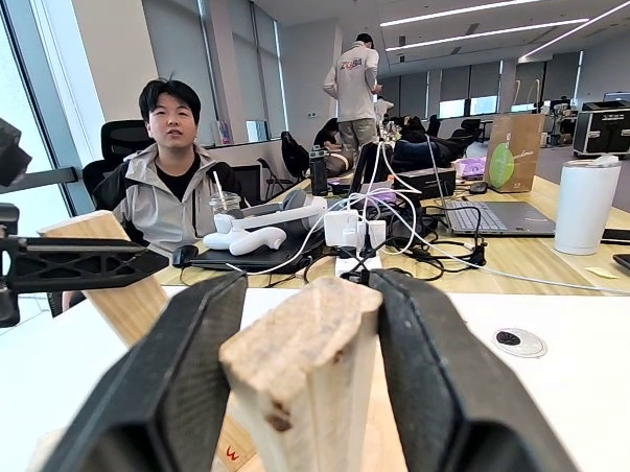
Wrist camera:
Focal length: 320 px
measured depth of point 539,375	335mm
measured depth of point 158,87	1072mm
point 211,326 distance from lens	69mm
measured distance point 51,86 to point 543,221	1967mm
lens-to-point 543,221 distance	807mm
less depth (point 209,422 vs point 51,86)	point 209,422
